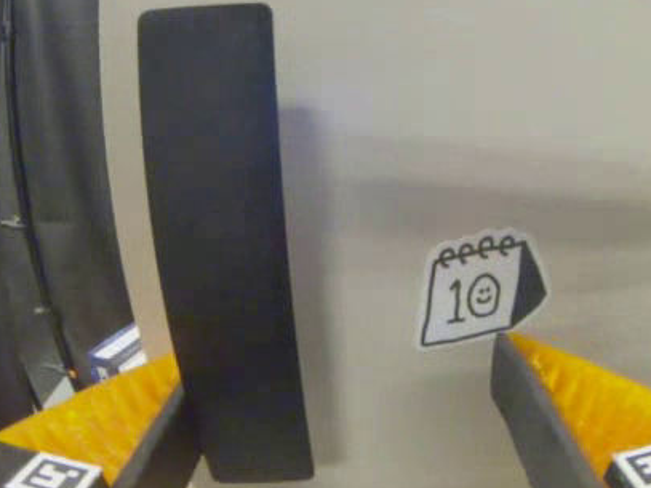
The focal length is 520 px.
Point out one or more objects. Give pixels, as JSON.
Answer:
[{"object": "white cabinet", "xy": [474, 74]}, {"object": "black-and-white calendar sticker", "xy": [479, 288]}]

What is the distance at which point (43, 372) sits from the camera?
833 mm

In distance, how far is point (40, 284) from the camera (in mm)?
789

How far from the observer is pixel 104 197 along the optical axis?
73.4cm

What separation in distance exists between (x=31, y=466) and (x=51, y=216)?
2.571ft

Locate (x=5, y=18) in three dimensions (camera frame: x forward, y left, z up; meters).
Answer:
(0.663, 0.536, 0.385)

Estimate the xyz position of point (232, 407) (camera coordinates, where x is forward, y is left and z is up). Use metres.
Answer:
(0.125, 0.023, -0.048)

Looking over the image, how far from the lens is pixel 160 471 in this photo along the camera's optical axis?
0.101m

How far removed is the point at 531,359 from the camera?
0.443ft

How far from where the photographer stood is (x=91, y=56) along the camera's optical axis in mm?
668

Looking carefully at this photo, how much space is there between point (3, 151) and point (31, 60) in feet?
0.574

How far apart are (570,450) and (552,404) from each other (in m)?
0.020

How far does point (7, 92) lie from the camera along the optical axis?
70.3 centimetres

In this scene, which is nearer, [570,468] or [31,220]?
[570,468]

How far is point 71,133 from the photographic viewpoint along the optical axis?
0.712 metres

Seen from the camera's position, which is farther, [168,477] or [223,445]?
[223,445]

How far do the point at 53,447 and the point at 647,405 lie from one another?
13.0cm
